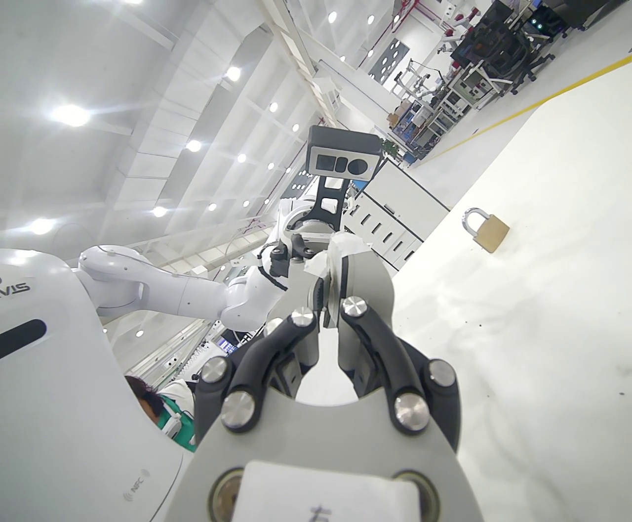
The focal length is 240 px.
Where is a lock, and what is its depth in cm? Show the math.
Position in the image: (486, 231)
Endpoints: (473, 239), (493, 214)
Span in the image = sqrt((493 - 473)**2 + (239 - 214)**2) = 32 px
Actual span ~ 4.4 cm
Depth = focal length * actual span / span in the image = 240 * 4.4 / 32 = 33.0 cm
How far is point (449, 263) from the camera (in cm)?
40.9
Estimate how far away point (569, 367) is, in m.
0.153
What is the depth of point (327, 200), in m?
0.278
